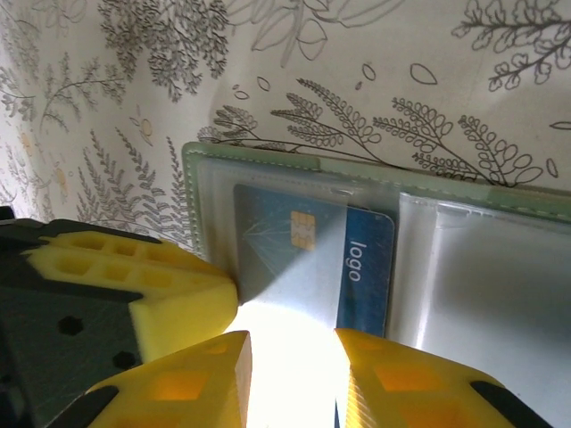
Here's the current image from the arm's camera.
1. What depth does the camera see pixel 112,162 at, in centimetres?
18.2 cm
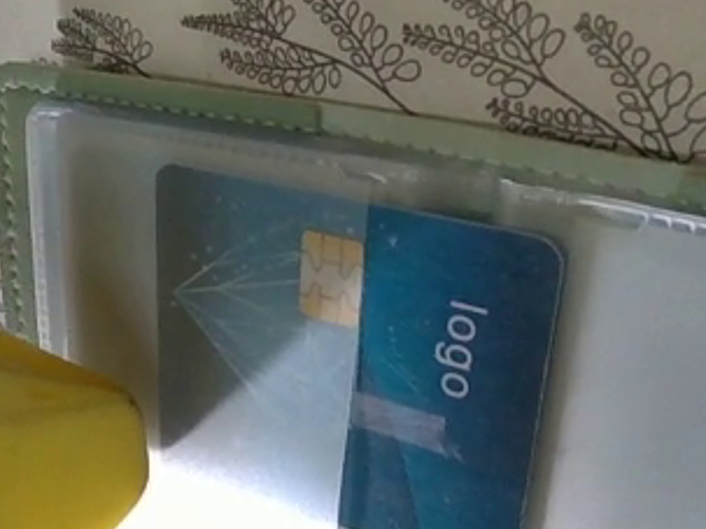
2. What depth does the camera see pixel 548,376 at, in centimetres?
10.2 cm
